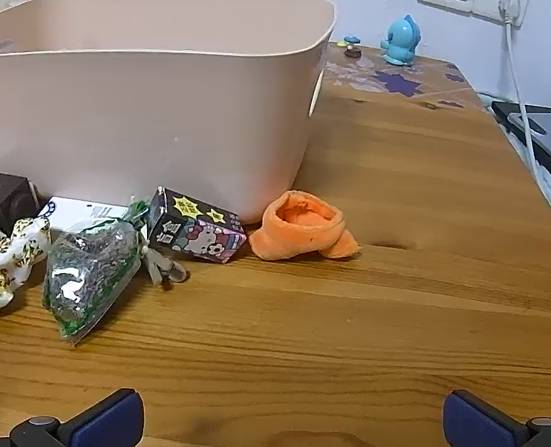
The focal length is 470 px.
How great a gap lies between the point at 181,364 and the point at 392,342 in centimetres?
11.2

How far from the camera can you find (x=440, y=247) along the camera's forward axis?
310mm

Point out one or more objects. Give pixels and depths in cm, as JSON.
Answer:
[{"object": "cartoon-printed carton", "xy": [195, 225], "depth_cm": 25.6}, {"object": "orange cloth", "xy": [306, 226], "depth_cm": 27.2}]

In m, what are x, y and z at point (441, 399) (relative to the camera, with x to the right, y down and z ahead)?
(0.084, 0.087, 0.215)

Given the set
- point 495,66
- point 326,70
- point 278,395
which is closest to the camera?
point 278,395

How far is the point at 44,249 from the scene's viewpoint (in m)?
0.251

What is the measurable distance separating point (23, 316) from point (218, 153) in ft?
0.475

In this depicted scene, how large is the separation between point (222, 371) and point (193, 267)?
7.5 centimetres

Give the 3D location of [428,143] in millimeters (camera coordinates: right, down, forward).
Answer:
(144, -79, 430)

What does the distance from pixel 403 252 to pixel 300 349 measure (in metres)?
0.108

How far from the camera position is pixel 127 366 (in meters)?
0.219

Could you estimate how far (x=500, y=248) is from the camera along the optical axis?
0.315m

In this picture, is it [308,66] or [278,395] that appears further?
[308,66]

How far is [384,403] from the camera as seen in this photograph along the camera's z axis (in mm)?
213

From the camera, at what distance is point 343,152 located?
0.400 m

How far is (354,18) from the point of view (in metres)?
0.657

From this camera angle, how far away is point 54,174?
29.2 cm
